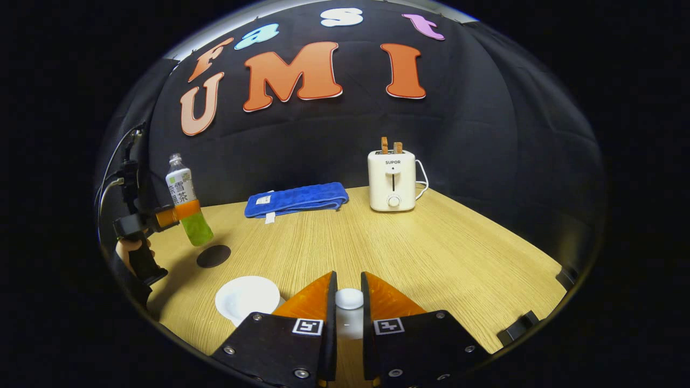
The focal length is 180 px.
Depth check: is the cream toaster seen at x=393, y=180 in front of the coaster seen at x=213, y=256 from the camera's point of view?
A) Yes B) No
B) No

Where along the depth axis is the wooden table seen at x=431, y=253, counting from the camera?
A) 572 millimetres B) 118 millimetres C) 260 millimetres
C) 260 millimetres

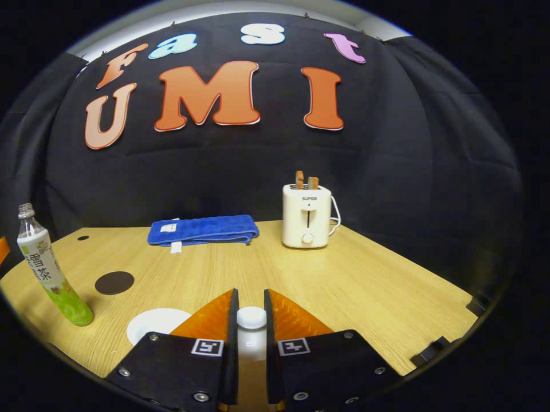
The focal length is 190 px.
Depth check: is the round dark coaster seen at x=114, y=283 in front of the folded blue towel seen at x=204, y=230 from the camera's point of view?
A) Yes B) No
A) Yes

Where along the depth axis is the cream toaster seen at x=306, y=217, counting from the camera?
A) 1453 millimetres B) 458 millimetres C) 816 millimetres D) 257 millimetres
B) 458 millimetres

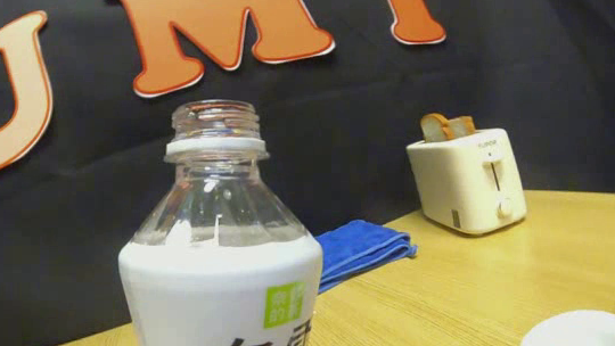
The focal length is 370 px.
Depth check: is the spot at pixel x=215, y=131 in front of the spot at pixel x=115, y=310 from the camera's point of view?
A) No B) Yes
B) Yes

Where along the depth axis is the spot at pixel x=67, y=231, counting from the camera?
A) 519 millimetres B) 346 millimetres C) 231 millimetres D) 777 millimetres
A) 519 millimetres

